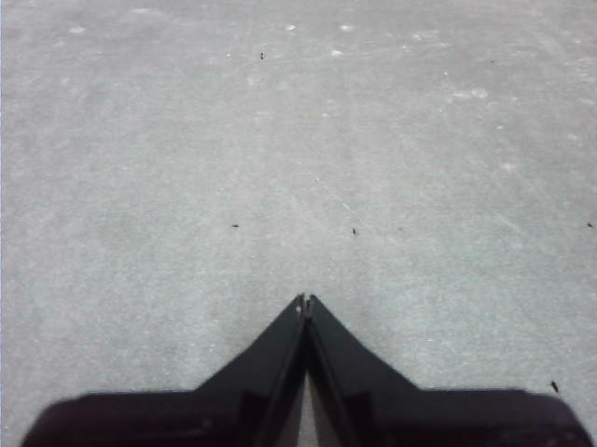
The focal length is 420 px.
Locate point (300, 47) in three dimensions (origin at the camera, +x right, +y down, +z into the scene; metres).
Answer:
(-0.005, -0.187, 0.449)

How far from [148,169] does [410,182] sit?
0.181 m

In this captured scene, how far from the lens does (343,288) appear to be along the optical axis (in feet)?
0.733

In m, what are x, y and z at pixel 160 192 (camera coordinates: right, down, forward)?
(-0.095, -0.021, 0.278)

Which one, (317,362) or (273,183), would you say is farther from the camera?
(273,183)

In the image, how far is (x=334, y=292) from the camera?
8.71 inches

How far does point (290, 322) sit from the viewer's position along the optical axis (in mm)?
109

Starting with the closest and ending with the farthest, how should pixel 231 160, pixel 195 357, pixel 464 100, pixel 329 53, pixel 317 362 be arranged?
1. pixel 317 362
2. pixel 195 357
3. pixel 231 160
4. pixel 464 100
5. pixel 329 53

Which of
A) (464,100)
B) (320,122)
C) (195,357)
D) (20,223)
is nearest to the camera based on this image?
(195,357)

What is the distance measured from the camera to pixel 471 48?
0.451 m

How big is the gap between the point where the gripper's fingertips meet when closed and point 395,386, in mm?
56

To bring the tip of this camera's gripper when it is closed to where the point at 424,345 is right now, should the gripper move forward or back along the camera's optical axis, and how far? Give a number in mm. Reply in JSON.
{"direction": "forward", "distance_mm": 67}

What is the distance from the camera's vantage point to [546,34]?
0.483m

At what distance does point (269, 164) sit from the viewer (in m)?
0.302

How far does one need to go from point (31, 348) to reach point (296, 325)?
157 millimetres

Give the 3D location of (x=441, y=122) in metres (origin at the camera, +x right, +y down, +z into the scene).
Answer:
(0.110, -0.083, 0.345)

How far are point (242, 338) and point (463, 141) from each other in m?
0.228

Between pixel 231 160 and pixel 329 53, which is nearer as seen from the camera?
pixel 231 160

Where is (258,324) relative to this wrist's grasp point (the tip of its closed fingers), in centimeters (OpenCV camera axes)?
(-2.3, 2.2, 7.5)

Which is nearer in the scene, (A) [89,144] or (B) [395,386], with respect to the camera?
(B) [395,386]

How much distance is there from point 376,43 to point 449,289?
0.329 metres

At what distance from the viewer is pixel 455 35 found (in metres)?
0.475

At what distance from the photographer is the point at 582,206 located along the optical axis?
27.3 centimetres

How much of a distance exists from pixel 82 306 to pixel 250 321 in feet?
0.279

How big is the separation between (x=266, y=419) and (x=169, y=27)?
50.5cm

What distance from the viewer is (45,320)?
208 millimetres

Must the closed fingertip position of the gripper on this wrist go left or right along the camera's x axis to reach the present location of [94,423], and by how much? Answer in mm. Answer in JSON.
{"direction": "left", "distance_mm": 26}
